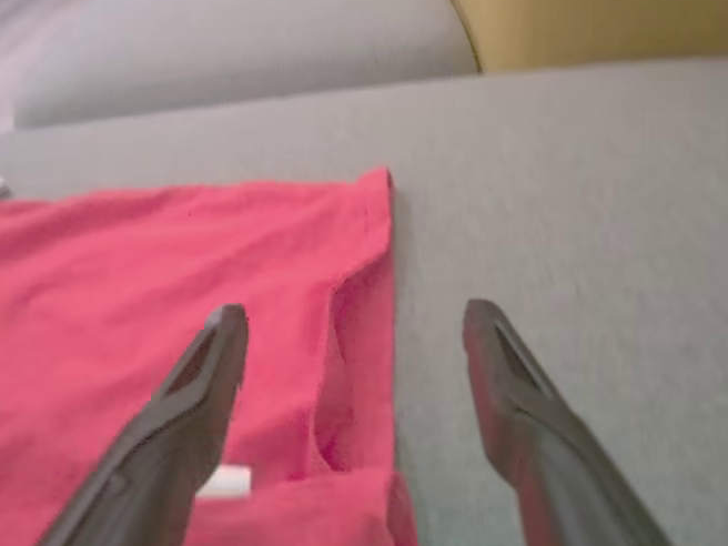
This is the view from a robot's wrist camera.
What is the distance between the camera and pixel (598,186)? 30.5 cm.
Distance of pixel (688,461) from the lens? 19.7 cm.
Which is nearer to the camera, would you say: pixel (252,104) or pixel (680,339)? Pixel (680,339).
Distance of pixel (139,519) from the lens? 6.6 cm.
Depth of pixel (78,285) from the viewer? 27.6 cm.
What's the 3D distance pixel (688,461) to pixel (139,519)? 19.8 cm.
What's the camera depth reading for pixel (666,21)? 52.1 cm.
